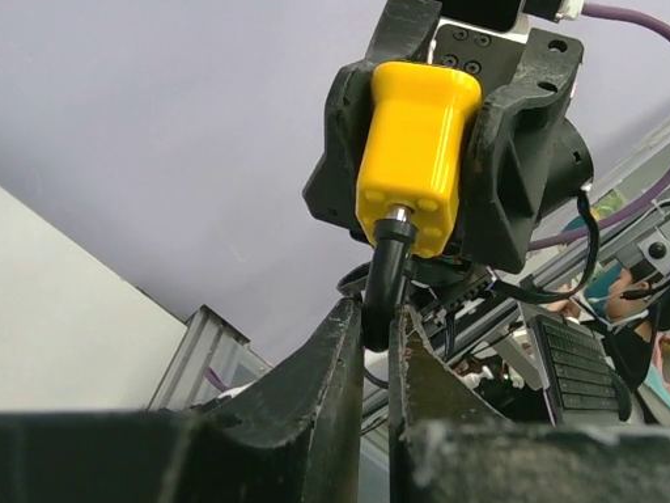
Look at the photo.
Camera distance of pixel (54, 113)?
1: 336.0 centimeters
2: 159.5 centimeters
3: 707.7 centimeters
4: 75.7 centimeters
4: 75.7 centimeters
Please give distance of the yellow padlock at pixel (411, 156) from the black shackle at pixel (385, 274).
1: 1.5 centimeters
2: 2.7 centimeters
2: 2.7 centimeters
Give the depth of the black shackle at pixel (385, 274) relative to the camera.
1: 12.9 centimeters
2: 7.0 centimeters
1: 12.9 centimeters
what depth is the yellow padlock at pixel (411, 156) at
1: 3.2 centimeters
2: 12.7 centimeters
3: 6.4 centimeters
2: 12.7 centimeters
